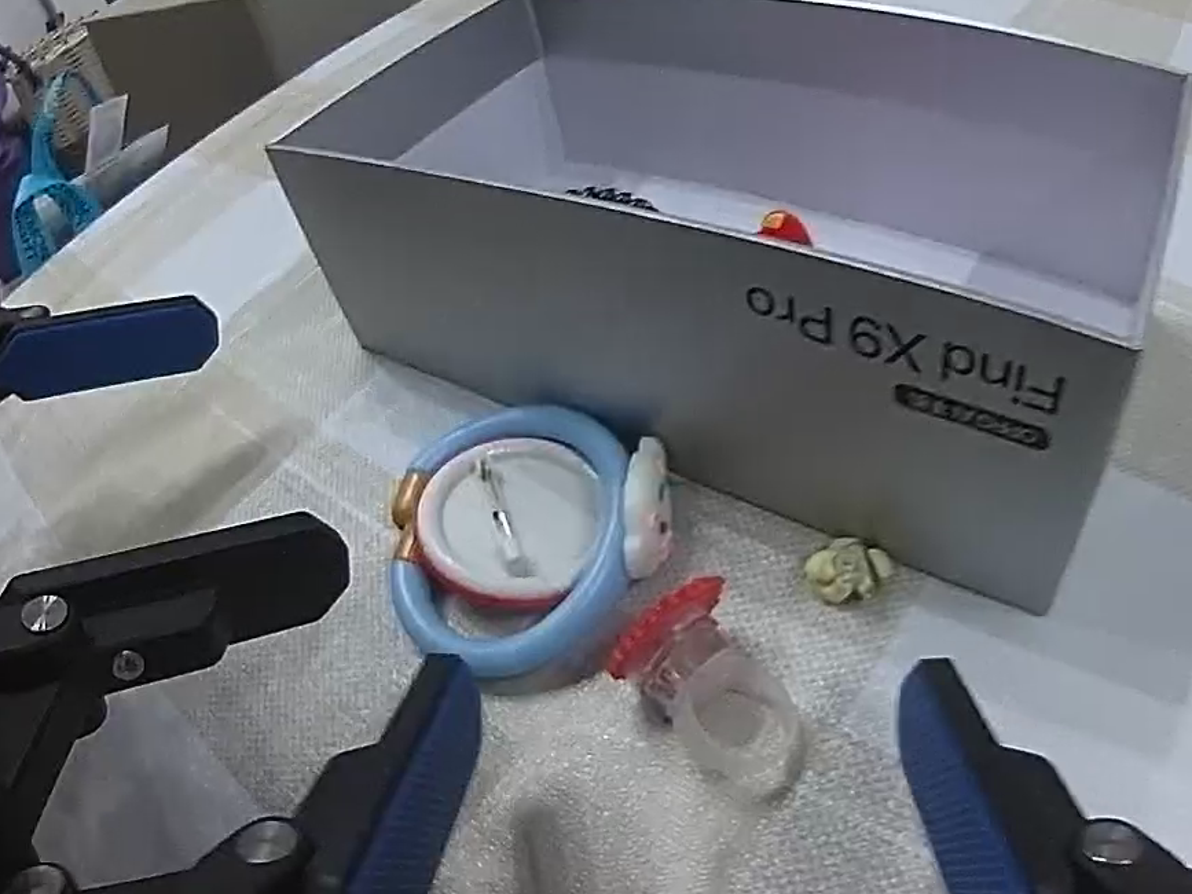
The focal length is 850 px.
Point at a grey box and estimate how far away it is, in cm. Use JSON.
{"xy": [712, 351], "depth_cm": 13.7}
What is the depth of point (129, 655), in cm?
9.3
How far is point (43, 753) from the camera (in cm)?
7.5
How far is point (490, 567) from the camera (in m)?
0.154
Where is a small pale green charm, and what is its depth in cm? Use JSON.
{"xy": [847, 574], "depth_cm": 14.5}
